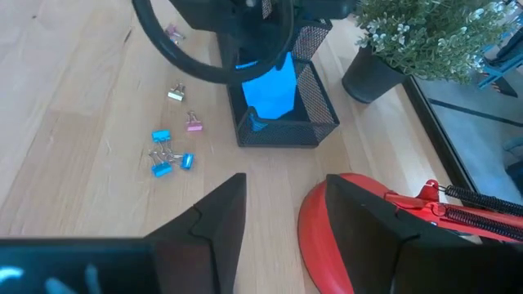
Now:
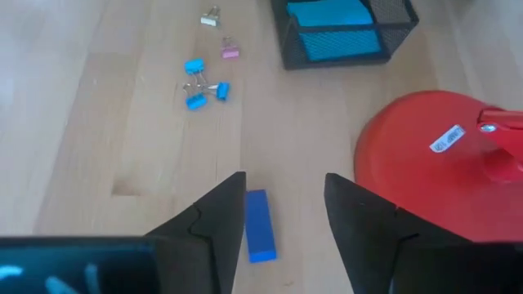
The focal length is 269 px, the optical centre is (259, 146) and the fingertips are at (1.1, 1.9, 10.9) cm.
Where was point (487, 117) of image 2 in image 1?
[388, 198]
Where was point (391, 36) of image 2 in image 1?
[319, 131]
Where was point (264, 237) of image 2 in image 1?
out of view
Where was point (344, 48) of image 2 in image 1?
[286, 135]
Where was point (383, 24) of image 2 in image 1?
[315, 123]
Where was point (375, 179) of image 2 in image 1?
[315, 241]
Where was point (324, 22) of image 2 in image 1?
[273, 116]
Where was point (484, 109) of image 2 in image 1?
[386, 193]
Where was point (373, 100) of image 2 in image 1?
[309, 178]
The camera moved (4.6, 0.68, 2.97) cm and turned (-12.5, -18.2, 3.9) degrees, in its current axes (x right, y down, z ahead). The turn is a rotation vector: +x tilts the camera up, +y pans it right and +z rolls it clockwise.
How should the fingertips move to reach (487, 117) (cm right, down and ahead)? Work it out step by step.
In image 1: (388, 198)
Lens distortion: small
Without the rotation = (388, 198) rotated by (12.5, 18.2, -3.9) degrees = (516, 129)
Shift in x = 516 − 487 = 29 px
Pixels from centre = 516 − 259 = 257 px
Depth = (focal length × move right − pixels from centre × move ahead) ÷ shift = (269 × 4.6 − 257 × 2.97) ÷ 29 = (1237.4 − 763.29) ÷ 29 = 474.11 ÷ 29 = 16.3 cm
Right of the camera ≈ 14.0 cm
Down from the camera ≈ -1.8 cm
Offset = (right, down, depth) − fingertips = (14.0, -1.8, 16.3) − (1.1, 1.9, 10.9) = (12.9, -3.7, 5.4) cm
Would closing now pinch that exact spot? no
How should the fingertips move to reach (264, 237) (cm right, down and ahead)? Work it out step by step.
In image 1: out of view, so can't triangulate
Estimated depth ≈ 18.9 cm
Right of the camera = (x − centre x) × depth ÷ focal length = (264 − 259) × 18.9 ÷ 269 = 0.4 cm
Down from the camera = (y − centre y) × depth ÷ focal length = (237 − 146) × 18.9 ÷ 269 = 6.4 cm
Offset = (right, down, depth) − fingertips = (0.4, 6.4, 18.9) − (1.1, 1.9, 10.9) = (-0.7, 4.5, 8.0) cm
Would closing now pinch that exact spot? no
